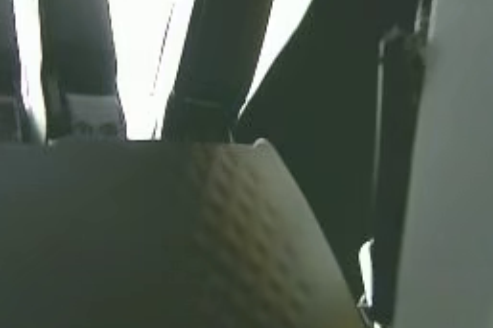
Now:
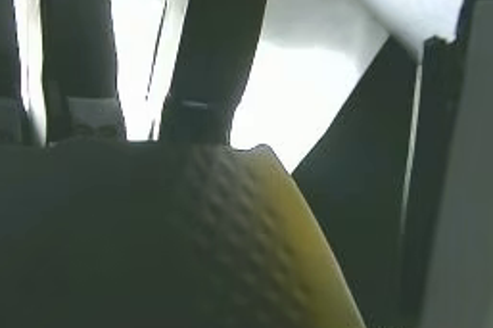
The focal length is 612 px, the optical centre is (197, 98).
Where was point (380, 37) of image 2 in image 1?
out of view
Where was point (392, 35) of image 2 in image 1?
out of view
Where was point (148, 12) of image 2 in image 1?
out of view
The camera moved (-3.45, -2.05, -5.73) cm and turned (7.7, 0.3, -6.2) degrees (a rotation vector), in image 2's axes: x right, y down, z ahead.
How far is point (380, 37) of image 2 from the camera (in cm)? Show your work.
Match in image 1: out of view, so can't triangulate
Depth by eye: about 62.8 cm
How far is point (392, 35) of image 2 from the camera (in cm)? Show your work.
Match in image 1: out of view, so can't triangulate
Depth by eye: about 64.2 cm
